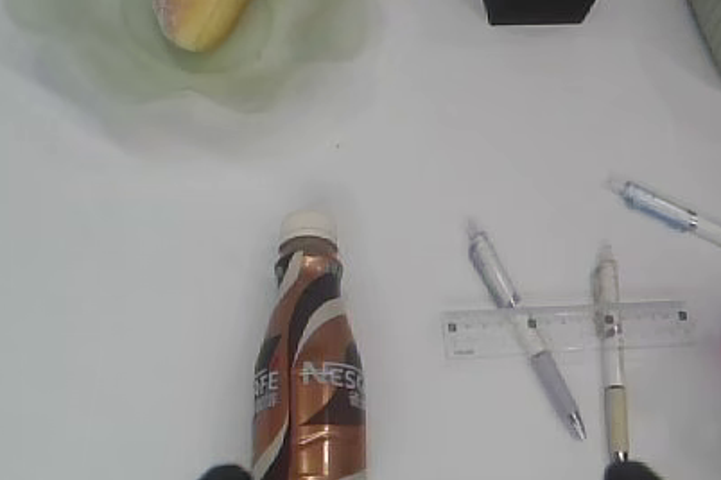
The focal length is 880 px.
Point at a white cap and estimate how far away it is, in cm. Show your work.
Pixel: (300, 224)
Opposite edges: (280, 228), (333, 226)
Apparent span = √((333 - 280)² + (228 - 226)²) = 53 px
Physical span ≈ 3.0 cm
Depth = focal length · physical span / apparent span = 880 · 3.0 / 53 = 49.8 cm
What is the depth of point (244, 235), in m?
0.515
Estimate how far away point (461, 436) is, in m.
0.497
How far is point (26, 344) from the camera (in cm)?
46.5
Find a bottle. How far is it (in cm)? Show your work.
Pixel: (309, 462)
Opposite edges: (255, 366), (361, 366)
Apparent span = 361 - 255 = 106 px
Physical span ≈ 5.4 cm
Depth = focal length · physical span / apparent span = 880 · 5.4 / 106 = 44.8 cm
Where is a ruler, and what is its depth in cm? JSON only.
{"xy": [476, 334], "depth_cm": 52.0}
